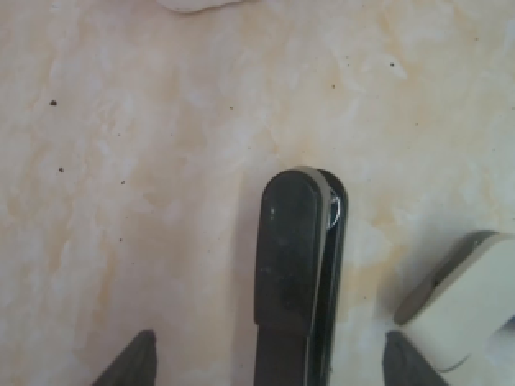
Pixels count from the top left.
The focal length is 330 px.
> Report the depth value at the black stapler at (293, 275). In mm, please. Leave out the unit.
138
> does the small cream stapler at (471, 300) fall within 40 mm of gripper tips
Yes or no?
No
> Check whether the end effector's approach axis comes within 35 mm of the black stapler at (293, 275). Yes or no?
Yes
